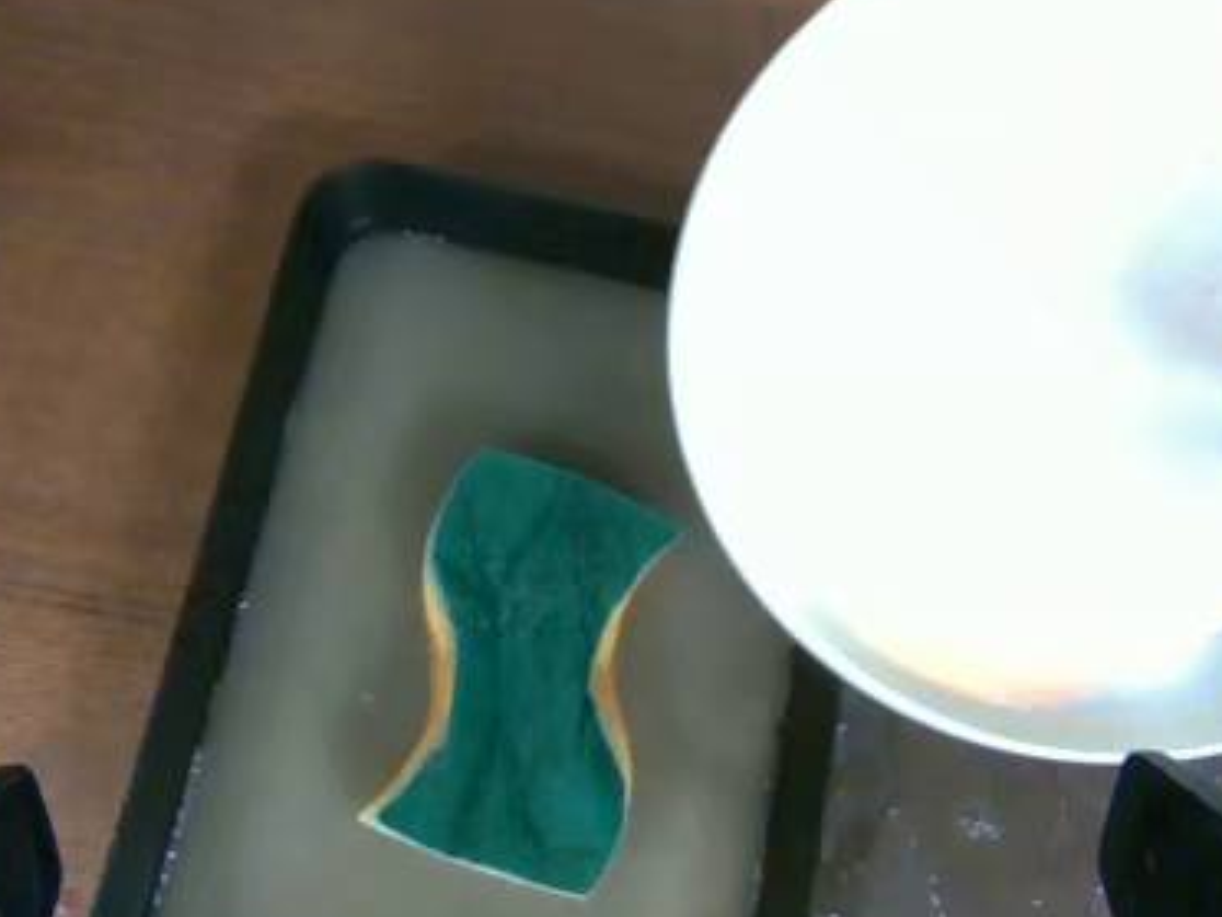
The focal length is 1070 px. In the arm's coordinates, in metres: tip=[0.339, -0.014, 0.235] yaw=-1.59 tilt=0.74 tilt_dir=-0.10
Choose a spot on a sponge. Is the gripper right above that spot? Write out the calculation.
Sponge: at (507, 790)
Spot straight below the gripper: (522, 771)
Error right in the image ~ -0.005 m
Error up in the image ~ -0.005 m
Image right, in the arm's axes = (cos(yaw), sin(yaw)) = (cos(-1.59), sin(-1.59)) = (-0.019, -1.000)
Image up, in the arm's axes = (-sin(yaw), cos(yaw)) = (1.000, -0.019)
Move = error right * image right + error up * image up = -0.005 * (-0.019, -1.000) + (-0.005) * (1.000, -0.019) = (-0.005, 0.005) m
New position = tip + move = (0.339, -0.014) + (-0.005, 0.005) = (0.334, -0.009) m
Distance to move = sqrt((-0.005)**2 + 0.005**2) = 0.007 m
Lined up (within 0.02 m)? 0.007 < 0.02, so yes
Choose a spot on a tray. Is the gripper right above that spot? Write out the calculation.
Tray: at (376, 198)
Spot straight below the gripper: (522, 771)
Error right in the image ~ -0.053 m
Error up in the image ~ 0.179 m
Image right, in the arm's axes = (cos(yaw), sin(yaw)) = (cos(-1.59), sin(-1.59)) = (-0.019, -1.000)
Image up, in the arm's axes = (-sin(yaw), cos(yaw)) = (1.000, -0.019)
Move = error right * image right + error up * image up = -0.053 * (-0.019, -1.000) + 0.179 * (1.000, -0.019) = (0.180, 0.050) m
New position = tip + move = (0.339, -0.014) + (0.180, 0.050) = (0.519, 0.036) m
Distance to move = sqrt(0.180**2 + 0.050**2) = 0.187 m
Lined up (within 0.02 m)? 0.187 >= 0.02, so no
